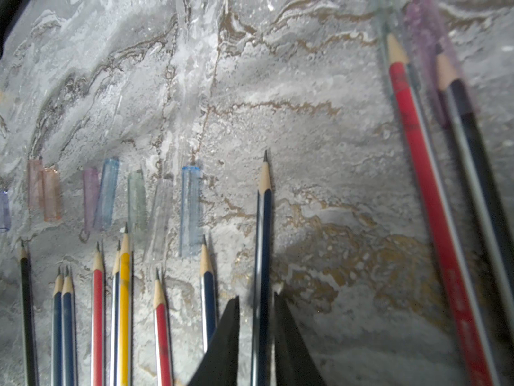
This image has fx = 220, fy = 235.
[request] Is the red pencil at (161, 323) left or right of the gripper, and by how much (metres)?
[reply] Left: 0.057 m.
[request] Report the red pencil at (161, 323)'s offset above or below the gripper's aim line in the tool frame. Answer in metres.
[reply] Down: 0.032 m.
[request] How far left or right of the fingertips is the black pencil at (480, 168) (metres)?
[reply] Right: 0.071 m.
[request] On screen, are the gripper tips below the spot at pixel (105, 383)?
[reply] No.
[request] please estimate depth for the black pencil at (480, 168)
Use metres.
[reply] Roughly 0.070 m.
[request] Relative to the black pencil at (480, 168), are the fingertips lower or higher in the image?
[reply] Lower.
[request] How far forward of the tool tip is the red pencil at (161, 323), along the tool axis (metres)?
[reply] Roughly 0.016 m.
